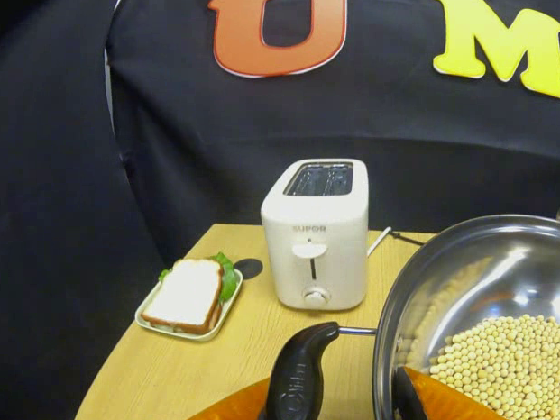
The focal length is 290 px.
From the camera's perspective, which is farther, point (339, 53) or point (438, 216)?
point (438, 216)

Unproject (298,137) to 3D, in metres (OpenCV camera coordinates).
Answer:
(0.032, -0.168, 0.573)

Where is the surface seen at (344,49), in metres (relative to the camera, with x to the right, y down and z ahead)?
(0.097, -0.365, 0.478)

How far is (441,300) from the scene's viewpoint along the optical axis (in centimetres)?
17.1

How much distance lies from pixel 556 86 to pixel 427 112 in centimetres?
34.1

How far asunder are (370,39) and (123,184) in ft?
2.00

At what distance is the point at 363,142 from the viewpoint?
1.794ft

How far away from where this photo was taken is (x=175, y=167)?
64.0 cm

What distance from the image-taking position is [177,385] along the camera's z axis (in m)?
0.26

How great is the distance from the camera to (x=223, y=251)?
0.51 meters

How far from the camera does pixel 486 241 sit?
0.17m

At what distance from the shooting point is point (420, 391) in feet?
0.29

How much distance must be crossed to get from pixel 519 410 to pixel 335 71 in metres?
0.62

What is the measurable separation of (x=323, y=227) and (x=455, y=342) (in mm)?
177

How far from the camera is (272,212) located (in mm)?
308

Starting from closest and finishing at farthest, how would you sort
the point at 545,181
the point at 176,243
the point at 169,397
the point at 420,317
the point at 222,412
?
the point at 222,412
the point at 420,317
the point at 169,397
the point at 545,181
the point at 176,243

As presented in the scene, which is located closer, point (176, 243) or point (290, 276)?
point (290, 276)

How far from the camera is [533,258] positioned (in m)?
0.17

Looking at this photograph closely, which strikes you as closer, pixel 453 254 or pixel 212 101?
pixel 453 254

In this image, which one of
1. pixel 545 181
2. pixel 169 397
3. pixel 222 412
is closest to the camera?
pixel 222 412

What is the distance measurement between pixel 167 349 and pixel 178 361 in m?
0.03

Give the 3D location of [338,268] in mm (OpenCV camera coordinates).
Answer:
(64, 73, 309)

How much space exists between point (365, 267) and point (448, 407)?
253 mm
